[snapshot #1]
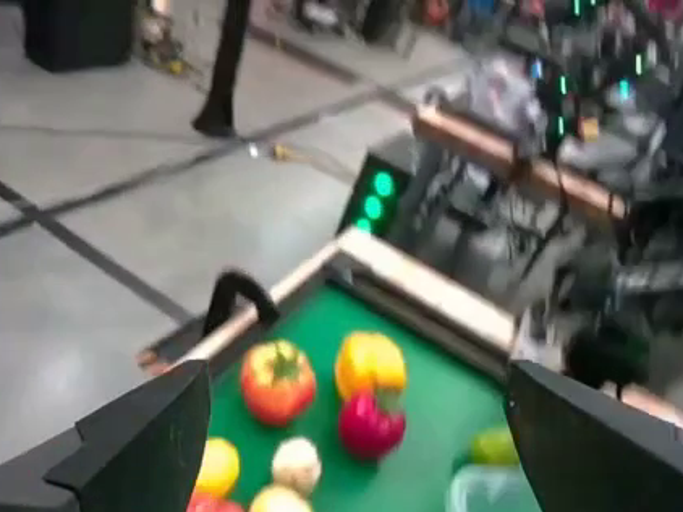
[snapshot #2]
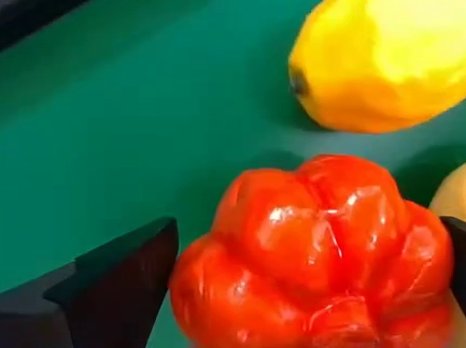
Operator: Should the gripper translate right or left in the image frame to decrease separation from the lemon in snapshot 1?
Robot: left
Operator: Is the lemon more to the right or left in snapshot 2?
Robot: right
